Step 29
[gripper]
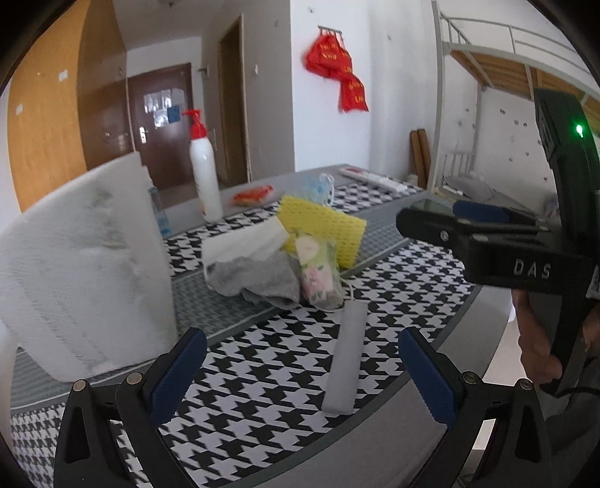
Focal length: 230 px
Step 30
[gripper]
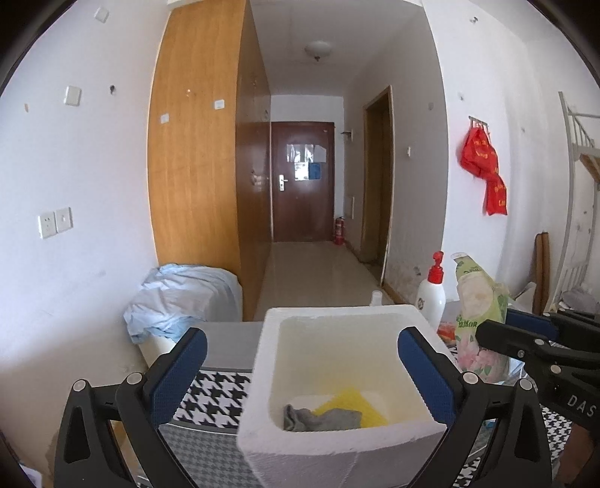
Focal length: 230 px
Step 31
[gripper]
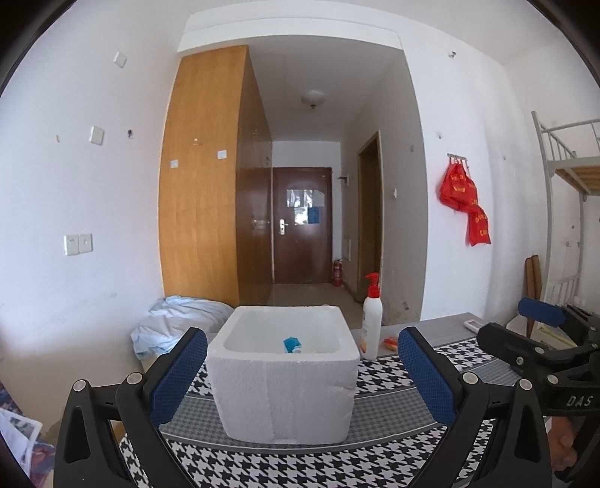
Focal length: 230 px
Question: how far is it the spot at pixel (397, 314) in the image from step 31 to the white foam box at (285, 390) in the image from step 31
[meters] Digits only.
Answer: 1.86

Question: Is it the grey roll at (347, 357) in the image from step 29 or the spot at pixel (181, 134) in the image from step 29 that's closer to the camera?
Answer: grey roll at (347, 357) in the image from step 29

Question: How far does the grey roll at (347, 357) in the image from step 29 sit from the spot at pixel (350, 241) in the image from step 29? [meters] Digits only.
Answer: 0.14

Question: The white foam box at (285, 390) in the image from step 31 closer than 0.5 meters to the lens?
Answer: Yes

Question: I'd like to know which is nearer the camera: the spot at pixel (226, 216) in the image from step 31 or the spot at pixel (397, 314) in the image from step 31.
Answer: spot at pixel (226, 216) in the image from step 31

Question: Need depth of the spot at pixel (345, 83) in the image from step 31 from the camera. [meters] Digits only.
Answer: 1.86

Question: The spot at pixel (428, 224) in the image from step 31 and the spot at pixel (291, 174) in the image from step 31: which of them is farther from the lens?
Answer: spot at pixel (291, 174) in the image from step 31

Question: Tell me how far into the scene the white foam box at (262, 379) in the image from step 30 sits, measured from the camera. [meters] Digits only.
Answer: 0.16

